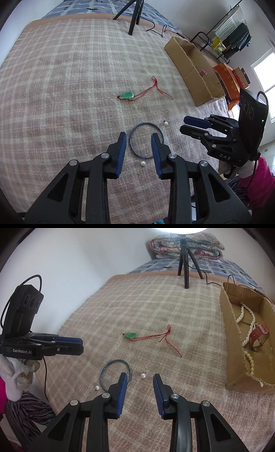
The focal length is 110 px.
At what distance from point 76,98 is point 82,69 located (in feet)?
0.227

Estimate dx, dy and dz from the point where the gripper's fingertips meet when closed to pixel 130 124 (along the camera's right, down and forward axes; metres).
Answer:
(-0.013, -0.005, 0.063)

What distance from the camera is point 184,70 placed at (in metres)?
0.300

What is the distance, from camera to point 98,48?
23.5 centimetres

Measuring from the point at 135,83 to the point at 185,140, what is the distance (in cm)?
17.9

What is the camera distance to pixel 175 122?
0.772 feet

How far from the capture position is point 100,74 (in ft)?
0.679

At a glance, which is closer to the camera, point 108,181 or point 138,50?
point 108,181

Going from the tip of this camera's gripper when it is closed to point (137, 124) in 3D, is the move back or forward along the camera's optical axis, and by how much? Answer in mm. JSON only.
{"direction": "forward", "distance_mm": 68}

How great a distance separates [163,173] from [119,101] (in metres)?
0.159

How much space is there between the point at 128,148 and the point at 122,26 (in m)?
0.427

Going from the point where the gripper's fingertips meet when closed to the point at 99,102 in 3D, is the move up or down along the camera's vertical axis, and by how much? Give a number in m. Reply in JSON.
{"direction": "up", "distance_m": 0.046}

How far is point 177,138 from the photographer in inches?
8.75

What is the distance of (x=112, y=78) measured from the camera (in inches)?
8.43

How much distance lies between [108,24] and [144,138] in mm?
411

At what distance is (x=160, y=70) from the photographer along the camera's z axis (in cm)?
28.6

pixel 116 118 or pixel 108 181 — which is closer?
pixel 108 181

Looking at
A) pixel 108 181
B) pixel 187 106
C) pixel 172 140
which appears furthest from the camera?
pixel 187 106

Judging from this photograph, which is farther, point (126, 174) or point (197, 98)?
point (197, 98)

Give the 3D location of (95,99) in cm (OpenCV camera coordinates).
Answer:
(-7.8, -1.7, 18.4)

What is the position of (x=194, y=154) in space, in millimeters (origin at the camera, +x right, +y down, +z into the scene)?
(144, 116, 225)

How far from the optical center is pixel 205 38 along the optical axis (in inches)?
57.17

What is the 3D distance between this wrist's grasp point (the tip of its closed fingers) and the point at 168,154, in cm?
5.8

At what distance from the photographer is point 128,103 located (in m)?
0.207

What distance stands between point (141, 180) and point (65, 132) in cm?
15.6

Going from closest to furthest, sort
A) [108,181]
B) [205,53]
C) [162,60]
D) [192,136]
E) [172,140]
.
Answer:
1. [108,181]
2. [192,136]
3. [172,140]
4. [162,60]
5. [205,53]

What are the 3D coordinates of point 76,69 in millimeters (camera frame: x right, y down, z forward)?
(-132, -84, 188)
